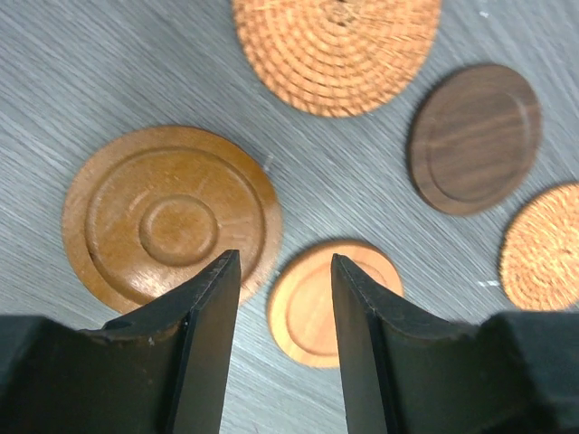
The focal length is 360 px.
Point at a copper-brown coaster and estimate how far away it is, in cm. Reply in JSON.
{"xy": [335, 58], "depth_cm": 18.0}
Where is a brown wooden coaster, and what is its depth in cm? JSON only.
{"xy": [169, 196], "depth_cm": 18.1}
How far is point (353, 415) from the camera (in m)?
0.094
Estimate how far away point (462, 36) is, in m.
0.195
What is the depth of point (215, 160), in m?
0.178
